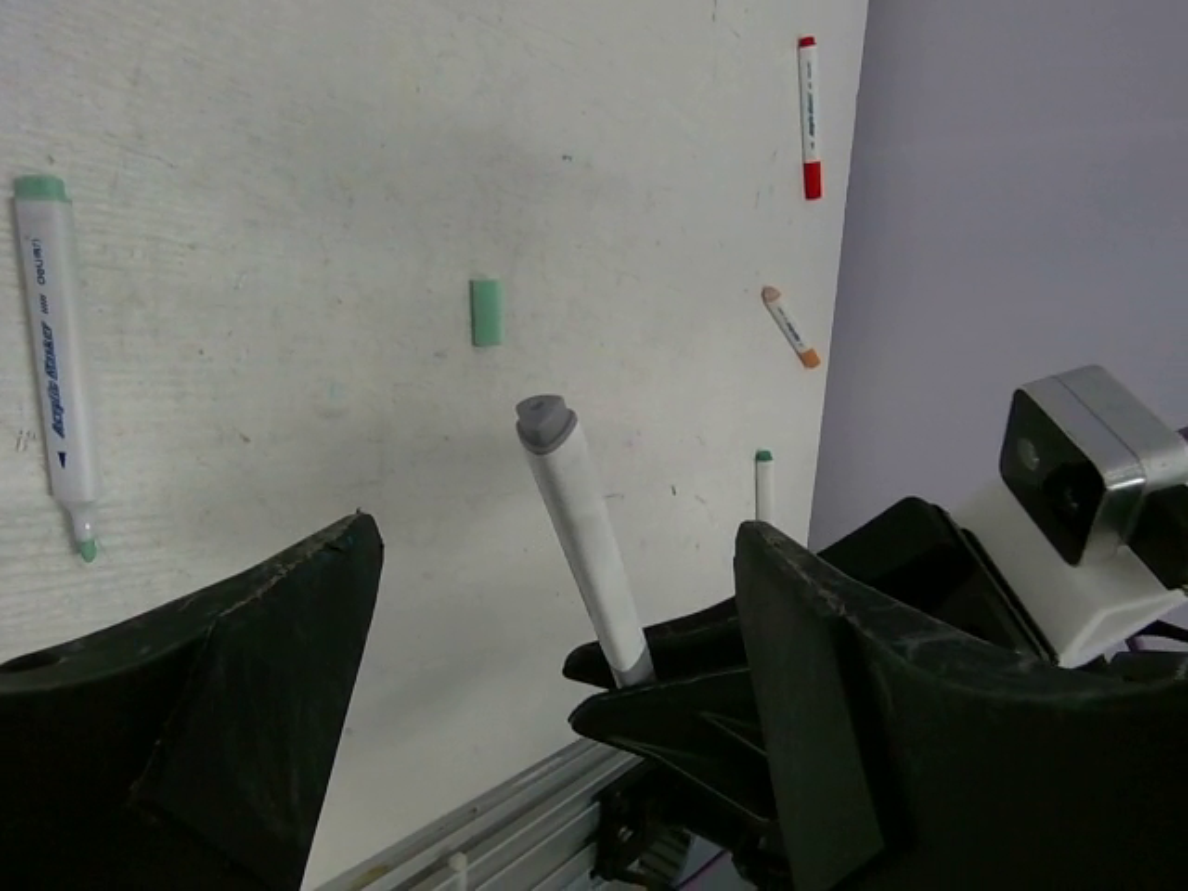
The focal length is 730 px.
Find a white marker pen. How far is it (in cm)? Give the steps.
Position in the image: (43, 205)
Endpoints: (39, 175), (87, 561)
Span in pixels = √((87 − 39)² + (561 − 175)²) = 389 px
Real span ≈ 11.4 cm
Depth = focal length × real span ÷ span in pixels = 730 × 11.4 ÷ 389 = 21.4 cm
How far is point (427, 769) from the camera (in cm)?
36.1
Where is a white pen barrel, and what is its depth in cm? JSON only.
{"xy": [559, 455], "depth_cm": 14.6}
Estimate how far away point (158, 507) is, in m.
0.24
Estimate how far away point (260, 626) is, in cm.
9.7
